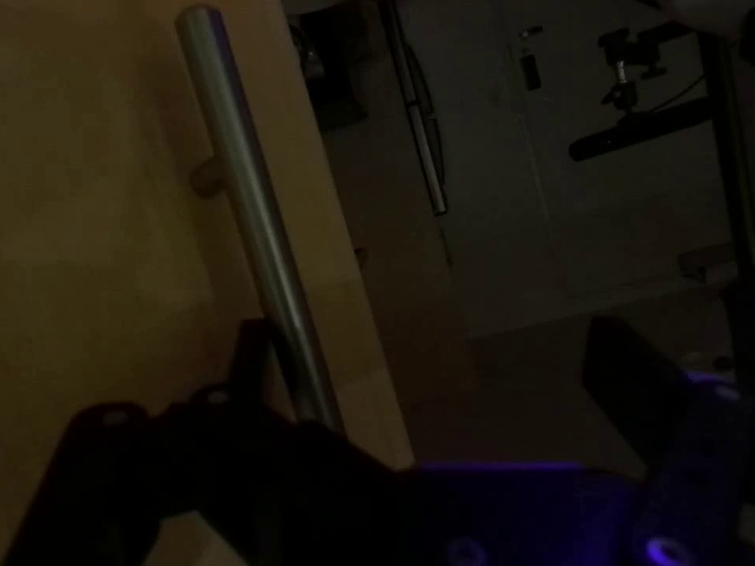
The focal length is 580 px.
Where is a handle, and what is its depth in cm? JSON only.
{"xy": [263, 237], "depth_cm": 15.3}
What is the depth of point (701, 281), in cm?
311.7
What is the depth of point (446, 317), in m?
2.608
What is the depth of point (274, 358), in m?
0.153
